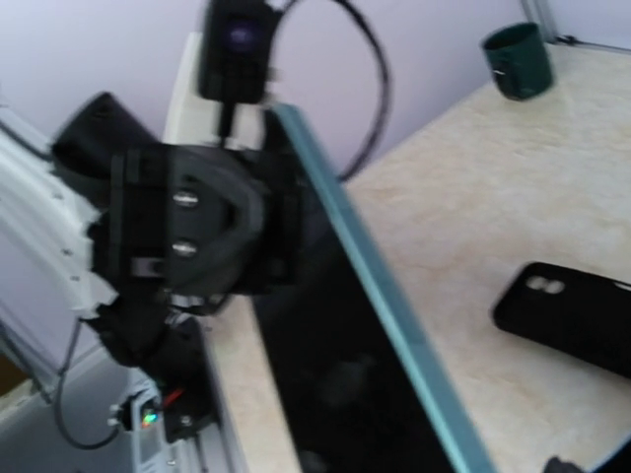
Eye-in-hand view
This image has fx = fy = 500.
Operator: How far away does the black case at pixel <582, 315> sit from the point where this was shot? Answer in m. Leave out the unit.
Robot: 0.374
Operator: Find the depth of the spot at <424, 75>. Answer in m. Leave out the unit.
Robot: 0.772
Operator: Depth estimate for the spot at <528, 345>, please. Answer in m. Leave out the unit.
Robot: 0.389
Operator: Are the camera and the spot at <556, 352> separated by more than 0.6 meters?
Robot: No.
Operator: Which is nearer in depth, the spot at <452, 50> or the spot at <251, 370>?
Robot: spot at <251, 370>
